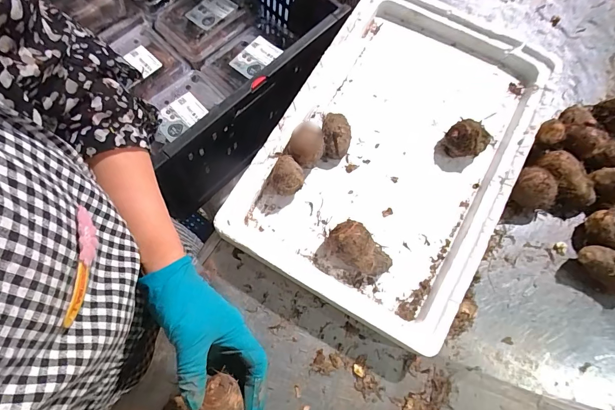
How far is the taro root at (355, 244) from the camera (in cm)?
42.1
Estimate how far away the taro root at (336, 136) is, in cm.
47.4
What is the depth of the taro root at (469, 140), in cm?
46.7
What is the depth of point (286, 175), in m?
0.437
